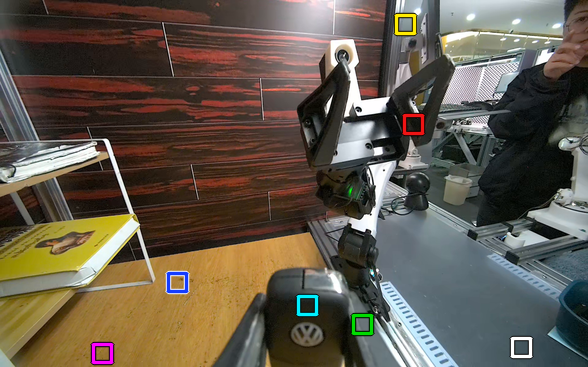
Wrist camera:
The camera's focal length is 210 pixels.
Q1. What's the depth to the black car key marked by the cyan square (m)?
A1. 0.068 m

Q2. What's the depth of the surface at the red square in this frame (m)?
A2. 0.224 m

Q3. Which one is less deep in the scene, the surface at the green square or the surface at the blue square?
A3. the surface at the green square

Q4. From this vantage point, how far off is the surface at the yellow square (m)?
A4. 0.656 m

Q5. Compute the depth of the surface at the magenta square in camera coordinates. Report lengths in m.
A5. 0.394 m

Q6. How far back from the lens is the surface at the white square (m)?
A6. 0.391 m

